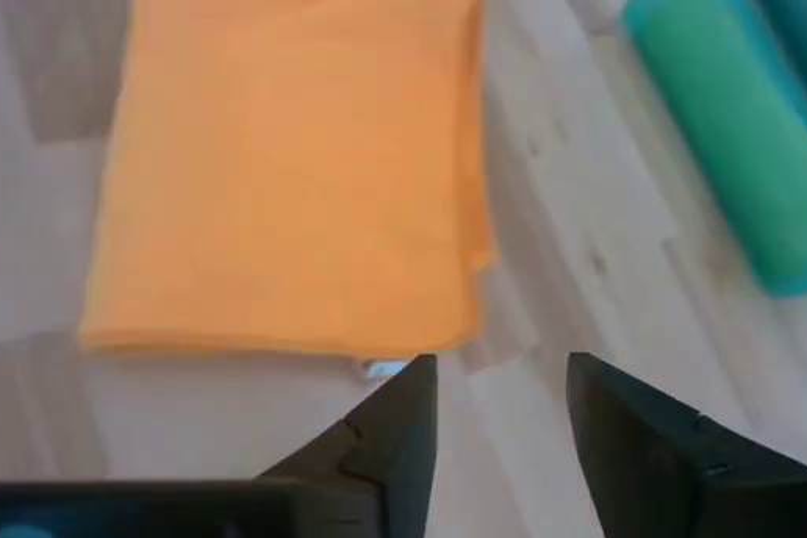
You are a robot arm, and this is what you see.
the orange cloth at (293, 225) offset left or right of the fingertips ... 8.0 centimetres to the left
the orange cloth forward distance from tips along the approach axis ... 12.0 centimetres
